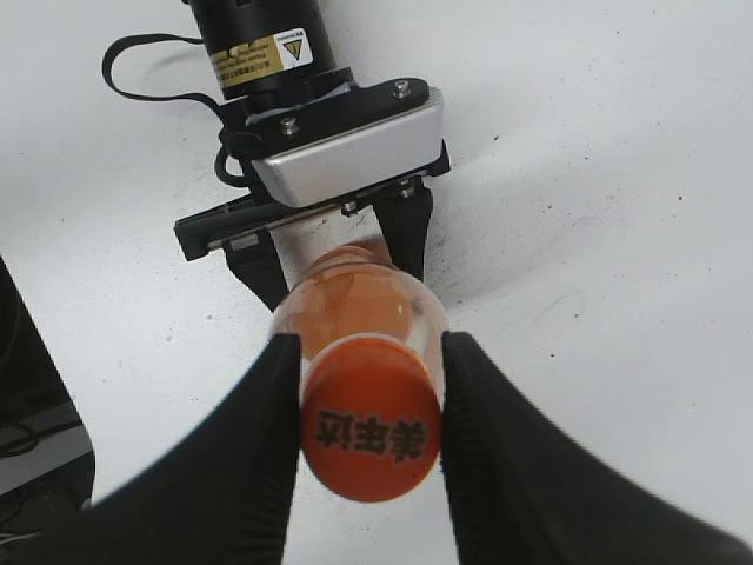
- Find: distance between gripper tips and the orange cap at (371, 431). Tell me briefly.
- That's about 1.7 cm.
